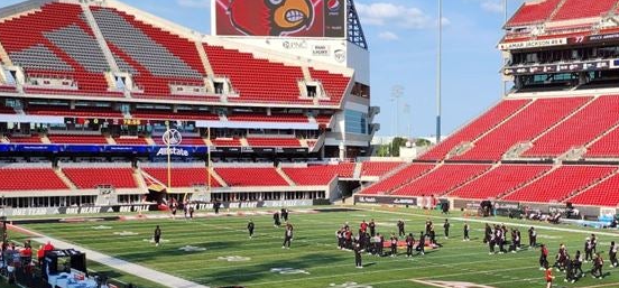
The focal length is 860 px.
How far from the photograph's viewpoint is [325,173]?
254 feet

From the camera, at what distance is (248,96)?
8130cm

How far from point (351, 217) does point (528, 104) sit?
87.7 feet

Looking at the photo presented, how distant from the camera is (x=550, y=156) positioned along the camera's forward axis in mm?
63171

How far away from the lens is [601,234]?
43809 mm

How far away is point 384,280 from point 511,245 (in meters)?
10.4

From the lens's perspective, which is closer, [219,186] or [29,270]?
[29,270]

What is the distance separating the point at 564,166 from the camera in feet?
200

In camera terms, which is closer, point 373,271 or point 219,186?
point 373,271

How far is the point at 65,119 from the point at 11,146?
515 centimetres

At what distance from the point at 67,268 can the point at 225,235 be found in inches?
653

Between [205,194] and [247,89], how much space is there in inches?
617

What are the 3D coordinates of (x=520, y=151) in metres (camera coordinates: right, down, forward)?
(16.50, 0.56, 66.26)

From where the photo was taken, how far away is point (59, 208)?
62671 millimetres

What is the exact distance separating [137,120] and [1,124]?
1042 centimetres

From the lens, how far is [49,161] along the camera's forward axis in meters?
72.6

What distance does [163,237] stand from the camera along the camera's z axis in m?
45.6

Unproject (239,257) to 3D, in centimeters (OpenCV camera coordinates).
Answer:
(-291, 481, 3712)

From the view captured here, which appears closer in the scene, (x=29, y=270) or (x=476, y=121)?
(x=29, y=270)

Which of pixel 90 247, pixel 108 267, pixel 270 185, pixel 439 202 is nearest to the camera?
pixel 108 267

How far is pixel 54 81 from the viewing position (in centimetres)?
7494

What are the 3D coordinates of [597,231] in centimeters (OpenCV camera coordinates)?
(1580, 477, 4586)

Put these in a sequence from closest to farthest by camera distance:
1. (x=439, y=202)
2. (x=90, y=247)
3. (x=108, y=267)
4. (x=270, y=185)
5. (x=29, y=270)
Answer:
(x=29, y=270), (x=108, y=267), (x=90, y=247), (x=439, y=202), (x=270, y=185)
